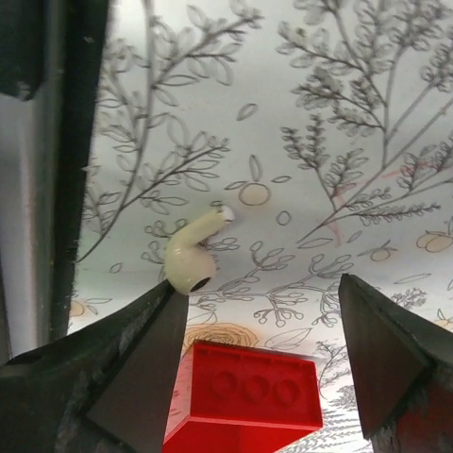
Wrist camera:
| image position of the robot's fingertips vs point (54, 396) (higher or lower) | higher |
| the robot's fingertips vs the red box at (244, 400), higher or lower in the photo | higher |
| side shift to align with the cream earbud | 0.9in to the left |
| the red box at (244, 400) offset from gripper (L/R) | 0.3in to the left |
